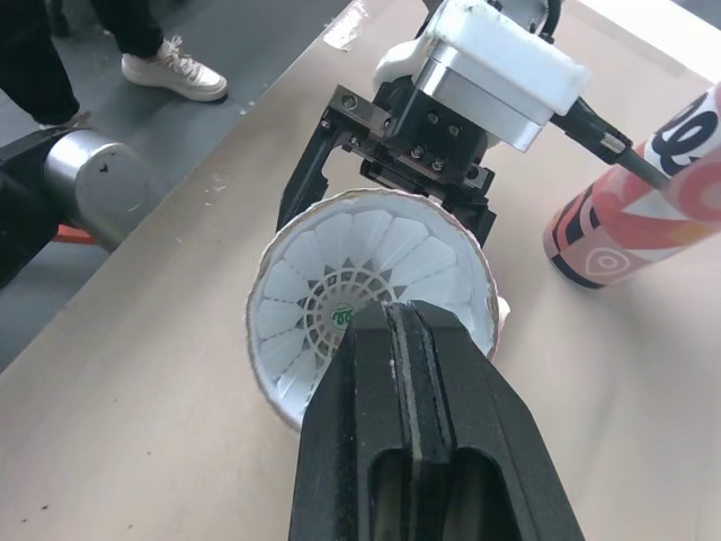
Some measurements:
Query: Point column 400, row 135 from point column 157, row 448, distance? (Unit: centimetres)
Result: 17.5 cm
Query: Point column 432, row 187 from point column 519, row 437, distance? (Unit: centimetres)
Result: 14.2 cm
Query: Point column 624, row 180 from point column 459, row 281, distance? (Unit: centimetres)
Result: 16.6 cm
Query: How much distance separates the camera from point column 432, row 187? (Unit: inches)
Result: 7.4 in
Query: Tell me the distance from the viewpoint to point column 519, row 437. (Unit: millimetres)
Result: 60 mm
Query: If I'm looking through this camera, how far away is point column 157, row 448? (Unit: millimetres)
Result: 203 mm
